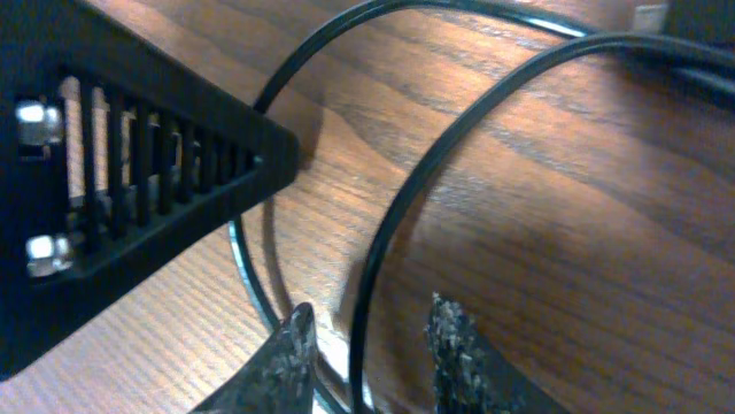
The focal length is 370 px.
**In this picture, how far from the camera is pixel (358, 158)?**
Estimated at 113mm.

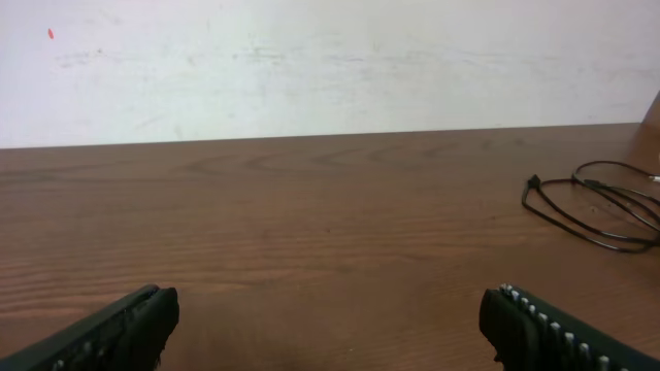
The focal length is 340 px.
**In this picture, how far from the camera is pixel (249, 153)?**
Estimated at 549mm.

